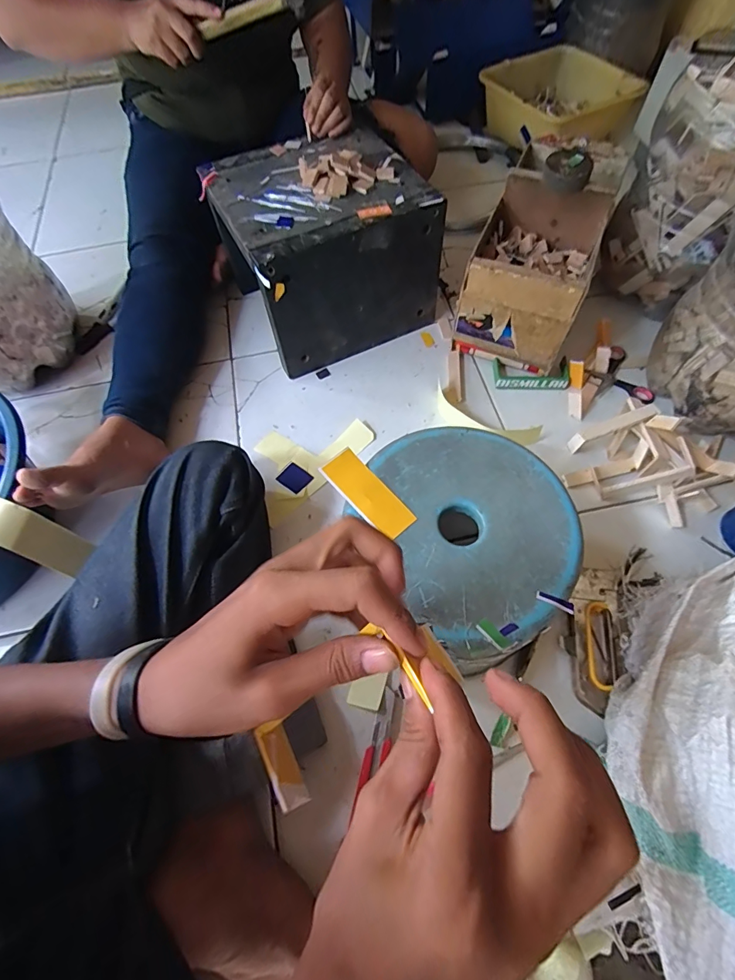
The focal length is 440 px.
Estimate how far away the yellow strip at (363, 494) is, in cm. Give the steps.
Edge pixels: (332, 459), (404, 532)
Actual size: about 10.1 cm
Size in pixels = sqrt((404 - 332)^2 + (532 - 459)^2) = 103 px
Distance = focal length * actual size / size in pixels = 440 * 10.1 / 103 = 43.1 cm
